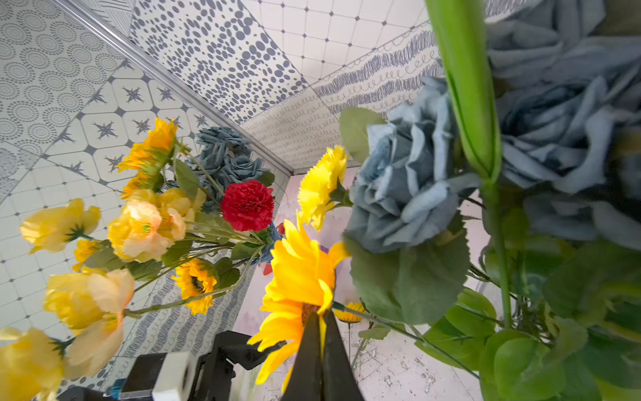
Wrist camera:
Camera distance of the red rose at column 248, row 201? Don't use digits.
Twelve inches.
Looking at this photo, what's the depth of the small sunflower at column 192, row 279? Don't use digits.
Fourteen inches.
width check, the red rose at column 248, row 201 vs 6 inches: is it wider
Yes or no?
No.
